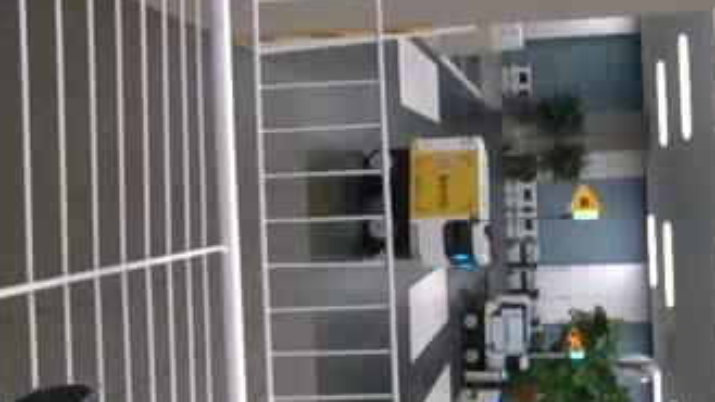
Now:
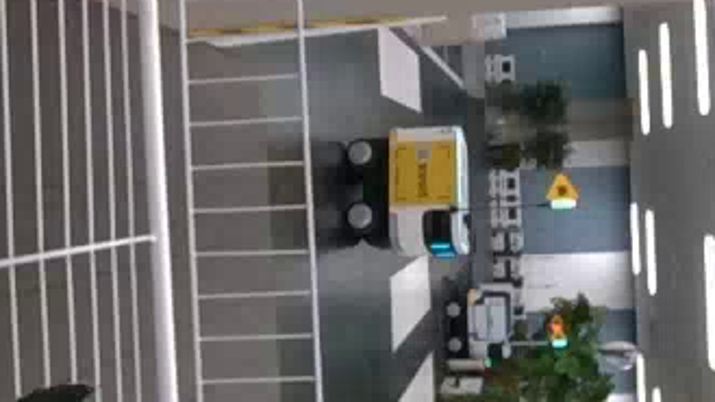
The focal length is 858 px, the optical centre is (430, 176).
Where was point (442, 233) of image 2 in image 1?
[463, 244]
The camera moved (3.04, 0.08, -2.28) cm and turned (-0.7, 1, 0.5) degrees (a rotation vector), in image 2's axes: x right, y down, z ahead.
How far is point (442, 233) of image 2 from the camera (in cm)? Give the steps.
In image 1: (463, 244)
Lens distortion: small
Without the rotation = (463, 244) rotated by (0.7, -1, -0.5) degrees = (449, 233)
Parallax in x = 449 − 442 = 7 px, too small to triangulate
Depth by eye ≈ 485.0 cm
